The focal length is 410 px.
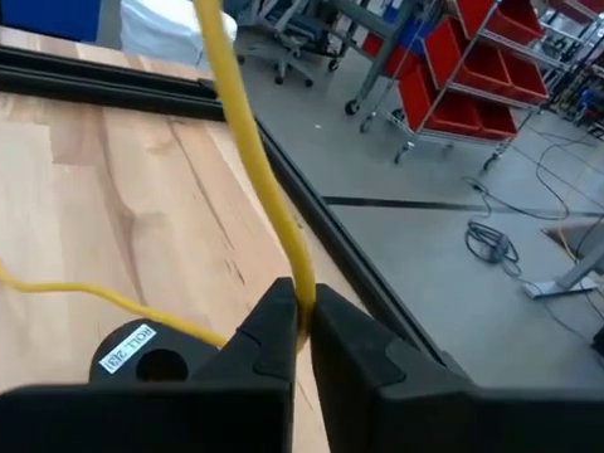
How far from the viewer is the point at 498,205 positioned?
306.6cm

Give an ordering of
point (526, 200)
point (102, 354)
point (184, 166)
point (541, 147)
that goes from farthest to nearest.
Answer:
point (541, 147) → point (526, 200) → point (184, 166) → point (102, 354)

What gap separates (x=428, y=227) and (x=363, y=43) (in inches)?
74.24

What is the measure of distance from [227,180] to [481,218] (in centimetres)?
263.4

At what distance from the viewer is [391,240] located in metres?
2.062

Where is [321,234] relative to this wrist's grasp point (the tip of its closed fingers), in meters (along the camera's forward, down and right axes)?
(0.295, -0.011, 0.018)

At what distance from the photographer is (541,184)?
12.475ft

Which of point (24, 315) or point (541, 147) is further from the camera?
point (541, 147)

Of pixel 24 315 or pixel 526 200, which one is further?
pixel 526 200

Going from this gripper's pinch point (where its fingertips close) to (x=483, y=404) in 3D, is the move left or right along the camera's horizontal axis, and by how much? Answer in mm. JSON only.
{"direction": "right", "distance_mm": 16}

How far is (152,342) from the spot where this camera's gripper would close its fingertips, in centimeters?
13.1

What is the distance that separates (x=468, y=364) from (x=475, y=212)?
143.9 centimetres

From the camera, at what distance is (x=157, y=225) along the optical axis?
1.068 ft

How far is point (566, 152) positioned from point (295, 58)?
3.169 metres

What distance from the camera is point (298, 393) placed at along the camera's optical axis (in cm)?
26.0

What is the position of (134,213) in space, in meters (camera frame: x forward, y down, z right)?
(0.325, -0.011, -0.139)

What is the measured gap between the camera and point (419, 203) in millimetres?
2556

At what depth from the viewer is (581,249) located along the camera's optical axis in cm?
288.9

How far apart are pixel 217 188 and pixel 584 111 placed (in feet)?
18.903

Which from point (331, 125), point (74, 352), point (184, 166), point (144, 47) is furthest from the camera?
point (331, 125)

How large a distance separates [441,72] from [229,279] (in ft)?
9.122

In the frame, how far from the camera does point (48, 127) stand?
14.39 inches

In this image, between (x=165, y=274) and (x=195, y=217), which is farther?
(x=195, y=217)

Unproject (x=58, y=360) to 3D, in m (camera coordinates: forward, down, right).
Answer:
(0.210, 0.074, -0.134)

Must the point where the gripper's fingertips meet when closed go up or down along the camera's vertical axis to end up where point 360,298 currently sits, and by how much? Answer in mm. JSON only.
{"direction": "down", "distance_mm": 44}

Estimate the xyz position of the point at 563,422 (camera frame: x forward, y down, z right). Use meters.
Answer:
(0.038, 0.017, 0.023)

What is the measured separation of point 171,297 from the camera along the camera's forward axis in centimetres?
27.5
